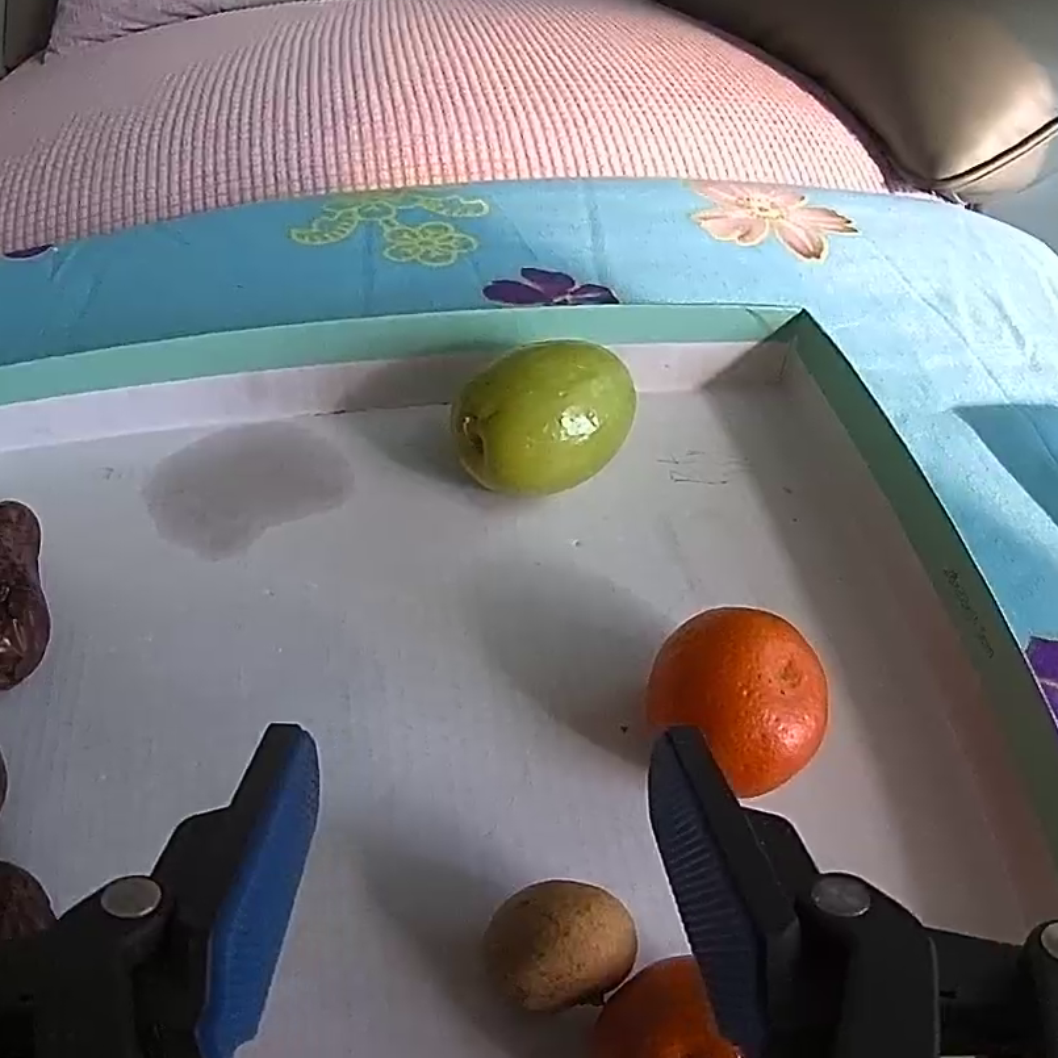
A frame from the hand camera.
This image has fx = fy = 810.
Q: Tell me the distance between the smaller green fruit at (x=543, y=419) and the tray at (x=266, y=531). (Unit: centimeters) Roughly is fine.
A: ~8 cm
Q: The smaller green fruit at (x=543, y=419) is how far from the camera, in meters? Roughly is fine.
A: ~0.20 m
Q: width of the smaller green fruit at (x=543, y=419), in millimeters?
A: ~49 mm
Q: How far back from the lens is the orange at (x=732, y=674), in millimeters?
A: ~148 mm
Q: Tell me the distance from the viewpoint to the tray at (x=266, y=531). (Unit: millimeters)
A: ~211 mm
